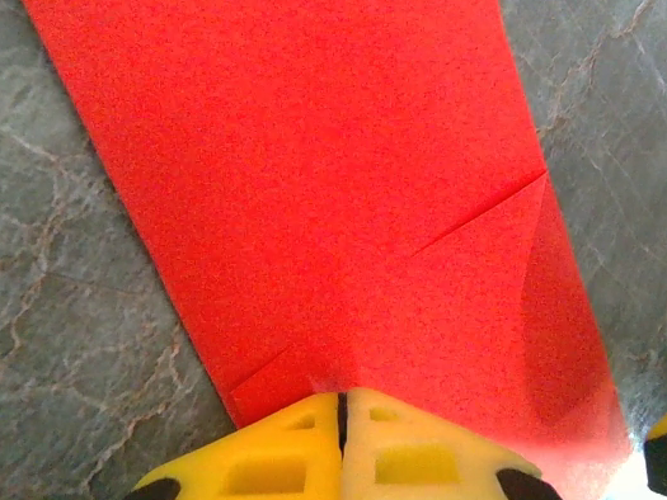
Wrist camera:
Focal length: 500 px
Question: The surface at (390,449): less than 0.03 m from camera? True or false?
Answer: false

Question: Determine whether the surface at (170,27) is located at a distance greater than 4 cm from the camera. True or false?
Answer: true

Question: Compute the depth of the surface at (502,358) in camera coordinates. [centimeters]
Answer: 11.8 cm

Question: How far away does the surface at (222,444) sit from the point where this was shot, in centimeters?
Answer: 7.3 cm

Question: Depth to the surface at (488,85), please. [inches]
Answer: 4.5 in

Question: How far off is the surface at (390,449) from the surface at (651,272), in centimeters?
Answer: 12.3 cm

